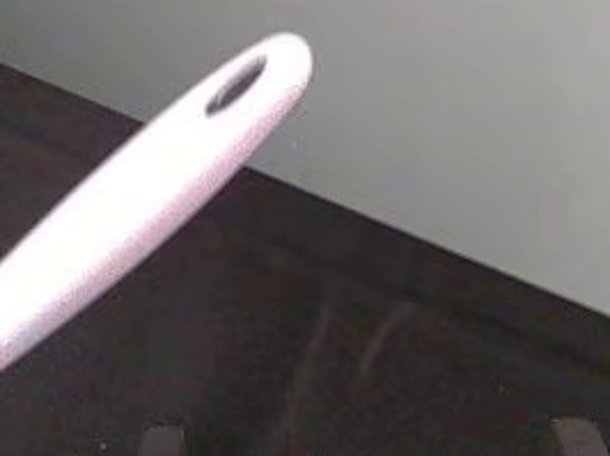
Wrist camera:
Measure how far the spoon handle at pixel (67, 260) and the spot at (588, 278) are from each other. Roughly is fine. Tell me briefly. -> ~0.65 m
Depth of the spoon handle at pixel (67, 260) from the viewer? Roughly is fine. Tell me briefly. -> 0.13 m, roughly.
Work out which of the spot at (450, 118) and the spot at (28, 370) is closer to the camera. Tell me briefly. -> The spot at (28, 370) is the nearer one.
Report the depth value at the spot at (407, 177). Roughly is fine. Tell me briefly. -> That's 0.73 m.
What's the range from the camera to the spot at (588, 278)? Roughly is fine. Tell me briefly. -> Close to 0.72 m.
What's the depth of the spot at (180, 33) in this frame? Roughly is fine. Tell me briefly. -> It's roughly 0.73 m from the lens.
